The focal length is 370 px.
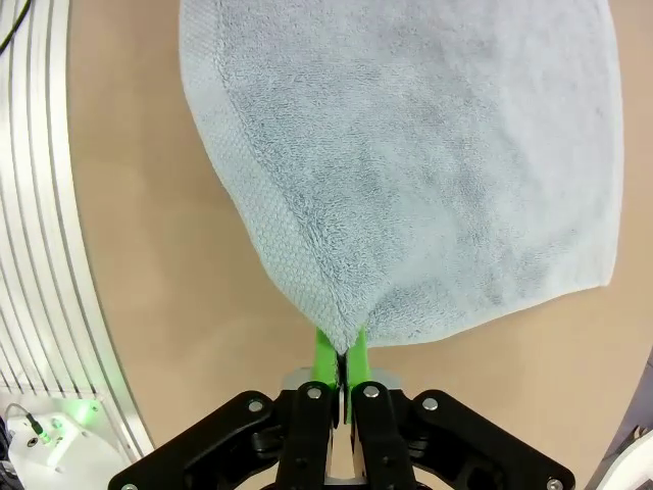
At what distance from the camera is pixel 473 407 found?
30.4 centimetres

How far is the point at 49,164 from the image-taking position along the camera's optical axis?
12.37 inches

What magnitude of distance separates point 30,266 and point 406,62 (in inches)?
17.66

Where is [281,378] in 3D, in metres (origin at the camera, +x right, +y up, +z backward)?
(-0.035, -0.096, -0.265)

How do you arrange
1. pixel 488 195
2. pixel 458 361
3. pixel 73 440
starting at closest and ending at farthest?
1. pixel 488 195
2. pixel 458 361
3. pixel 73 440

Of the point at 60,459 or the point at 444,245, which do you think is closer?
the point at 444,245

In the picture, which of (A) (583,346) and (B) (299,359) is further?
(A) (583,346)

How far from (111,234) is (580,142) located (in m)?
0.357

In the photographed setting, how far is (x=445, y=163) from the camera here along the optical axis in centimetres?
22.0

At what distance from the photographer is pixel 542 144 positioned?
0.768ft

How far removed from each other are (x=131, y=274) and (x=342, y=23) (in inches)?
8.20

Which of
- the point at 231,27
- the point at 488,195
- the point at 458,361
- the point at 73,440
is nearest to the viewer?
the point at 231,27

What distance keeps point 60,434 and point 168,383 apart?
309 mm

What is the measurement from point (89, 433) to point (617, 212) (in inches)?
26.85

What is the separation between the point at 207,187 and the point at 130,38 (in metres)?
0.114

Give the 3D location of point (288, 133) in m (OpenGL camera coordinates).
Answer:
(-0.021, 0.061, -0.184)

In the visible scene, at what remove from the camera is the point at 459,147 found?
0.721 ft

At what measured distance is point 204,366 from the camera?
0.834 feet

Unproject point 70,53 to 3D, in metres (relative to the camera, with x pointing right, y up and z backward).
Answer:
(-0.171, 0.131, -0.177)

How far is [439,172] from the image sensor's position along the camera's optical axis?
0.221 metres

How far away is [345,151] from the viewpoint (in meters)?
0.199

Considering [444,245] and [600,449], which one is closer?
[444,245]

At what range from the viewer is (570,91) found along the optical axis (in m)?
0.229
